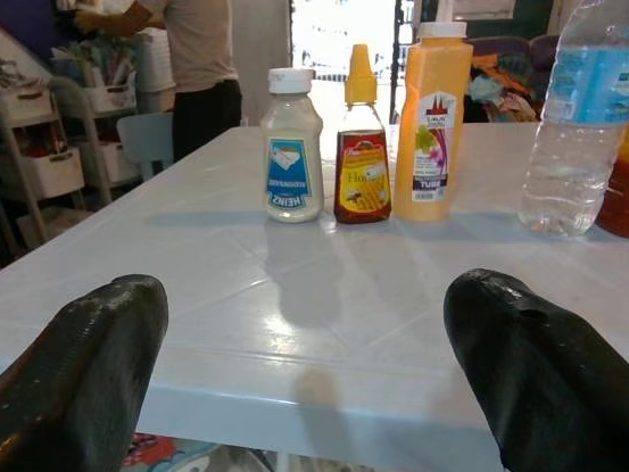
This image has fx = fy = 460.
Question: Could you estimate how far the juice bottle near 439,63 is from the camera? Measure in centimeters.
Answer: 38.1 centimeters

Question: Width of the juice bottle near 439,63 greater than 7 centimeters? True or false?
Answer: false

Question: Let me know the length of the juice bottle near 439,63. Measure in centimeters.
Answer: 16.6 centimeters

